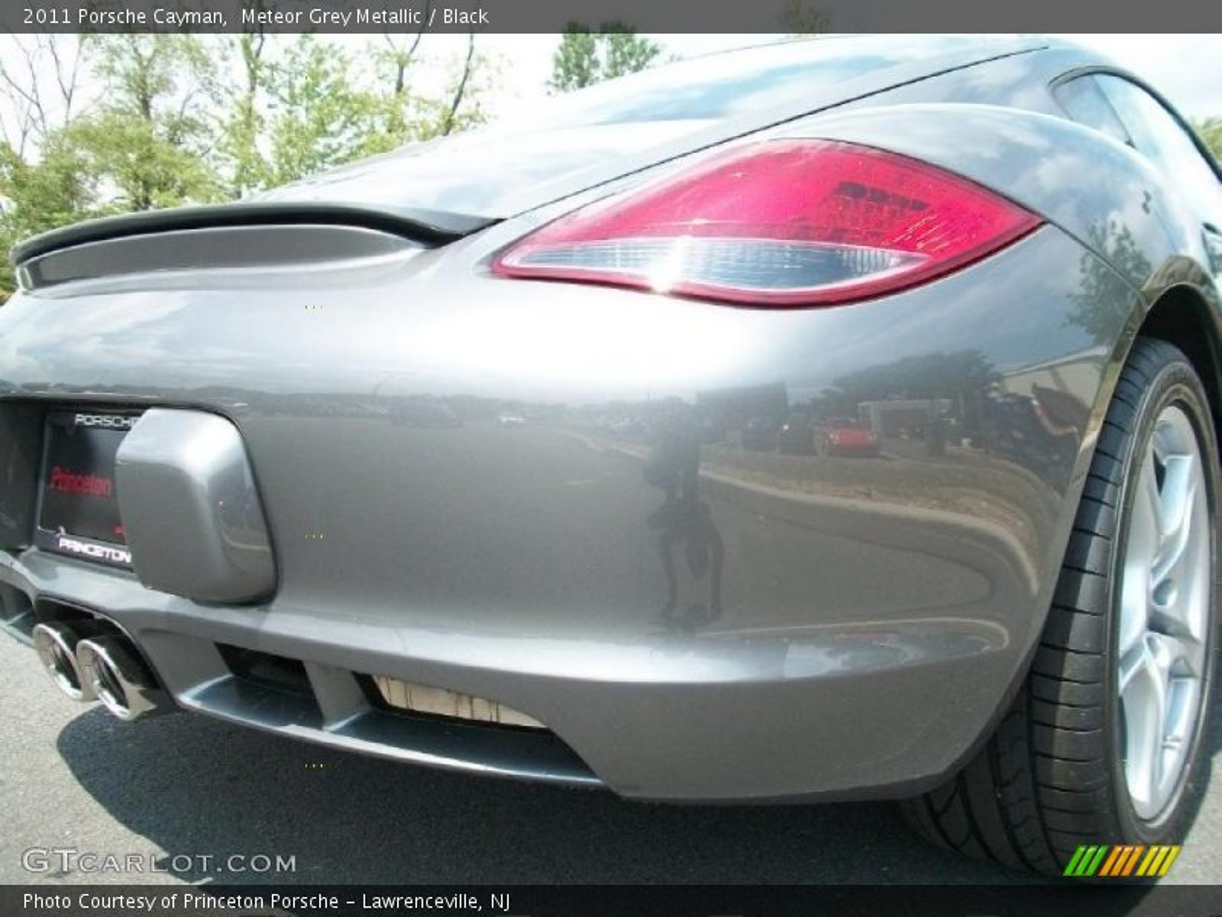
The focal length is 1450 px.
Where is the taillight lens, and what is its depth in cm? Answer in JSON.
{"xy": [778, 228], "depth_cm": 132.3}
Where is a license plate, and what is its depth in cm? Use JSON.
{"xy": [83, 486], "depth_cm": 161.9}
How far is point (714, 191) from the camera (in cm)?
136.4
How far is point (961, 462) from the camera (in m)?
1.31
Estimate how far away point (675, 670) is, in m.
1.29
